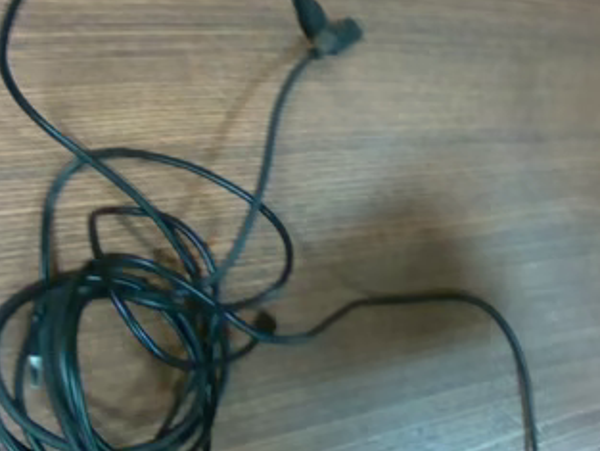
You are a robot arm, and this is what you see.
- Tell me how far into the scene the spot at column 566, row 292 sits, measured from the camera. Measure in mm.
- That's 378 mm.
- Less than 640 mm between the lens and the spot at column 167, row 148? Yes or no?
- yes
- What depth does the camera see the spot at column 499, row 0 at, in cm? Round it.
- It's roughly 36 cm from the lens.
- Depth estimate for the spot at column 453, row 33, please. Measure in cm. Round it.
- The camera is 35 cm from the spot at column 453, row 33.
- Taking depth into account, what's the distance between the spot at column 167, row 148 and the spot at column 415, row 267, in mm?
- Straight line: 143 mm.
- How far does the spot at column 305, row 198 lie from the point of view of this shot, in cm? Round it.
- The depth is 30 cm.
